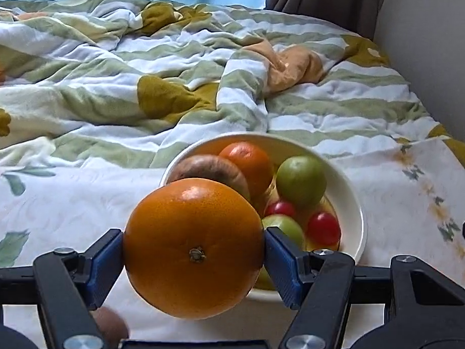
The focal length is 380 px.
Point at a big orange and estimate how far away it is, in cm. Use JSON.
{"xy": [192, 236], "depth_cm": 12.3}
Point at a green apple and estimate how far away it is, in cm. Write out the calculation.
Position in the image: (299, 177)
Opposite edges: (296, 156), (305, 210)
Apparent span = √((305 − 296)² + (210 − 156)²) = 55 px
Physical span ≈ 5.2 cm
Distance = focal length × physical span / apparent span = 380 × 5.2 / 55 = 35.9 cm
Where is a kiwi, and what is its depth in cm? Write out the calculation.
Position in the image: (215, 168)
Opposite edges: (175, 166), (246, 181)
Apparent span = √((246 − 175)² + (181 − 166)²) = 73 px
Physical span ≈ 6.0 cm
Distance = focal length × physical span / apparent span = 380 × 6.0 / 73 = 31.2 cm
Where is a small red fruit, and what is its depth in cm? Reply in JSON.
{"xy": [321, 227], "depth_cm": 32.5}
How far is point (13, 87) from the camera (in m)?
0.721
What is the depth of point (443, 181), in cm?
42.2
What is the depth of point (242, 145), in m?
0.368
